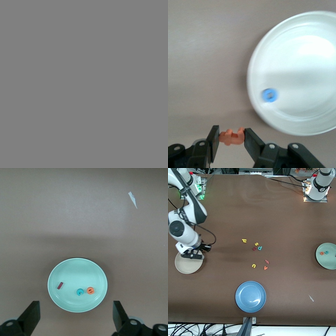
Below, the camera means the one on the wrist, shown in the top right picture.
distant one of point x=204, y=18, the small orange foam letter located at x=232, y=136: point x=204, y=18
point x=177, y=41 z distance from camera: 22.7 centimeters
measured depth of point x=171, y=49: 22.9 centimeters
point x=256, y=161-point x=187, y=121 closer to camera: point x=256, y=161
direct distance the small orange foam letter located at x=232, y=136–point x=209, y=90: 12.3 centimeters
